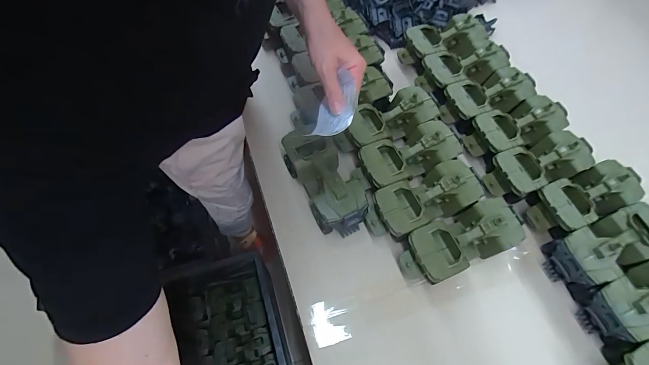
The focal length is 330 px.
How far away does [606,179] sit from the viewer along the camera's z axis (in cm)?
53.8

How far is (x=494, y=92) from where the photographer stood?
2.047 feet

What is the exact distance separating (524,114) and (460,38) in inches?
8.19

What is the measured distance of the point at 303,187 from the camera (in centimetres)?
58.2

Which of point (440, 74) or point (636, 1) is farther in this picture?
point (636, 1)

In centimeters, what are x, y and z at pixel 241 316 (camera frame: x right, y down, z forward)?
(-26.1, 42.5, 104.9)

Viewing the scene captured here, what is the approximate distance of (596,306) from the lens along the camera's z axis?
47.0 centimetres

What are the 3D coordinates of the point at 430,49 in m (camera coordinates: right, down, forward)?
(0.209, -0.263, 0.654)

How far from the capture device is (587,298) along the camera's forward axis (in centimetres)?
49.3

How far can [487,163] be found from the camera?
59.6 cm

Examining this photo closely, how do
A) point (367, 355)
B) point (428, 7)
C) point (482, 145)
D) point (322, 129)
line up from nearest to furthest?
point (322, 129)
point (367, 355)
point (482, 145)
point (428, 7)

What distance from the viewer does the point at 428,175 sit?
565mm

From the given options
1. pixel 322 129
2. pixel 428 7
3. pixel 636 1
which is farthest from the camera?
pixel 636 1

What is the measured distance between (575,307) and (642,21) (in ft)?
2.762

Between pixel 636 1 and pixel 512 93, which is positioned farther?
pixel 636 1

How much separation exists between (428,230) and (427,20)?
517mm

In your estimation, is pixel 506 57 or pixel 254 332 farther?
pixel 254 332

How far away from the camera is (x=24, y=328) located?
4.477 feet

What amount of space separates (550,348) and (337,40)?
0.528 m

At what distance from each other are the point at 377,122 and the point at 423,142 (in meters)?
0.089

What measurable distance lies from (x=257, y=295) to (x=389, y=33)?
84.9cm

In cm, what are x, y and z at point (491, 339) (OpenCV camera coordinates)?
(25.2, 23.8, 50.2)

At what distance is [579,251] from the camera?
1.604ft
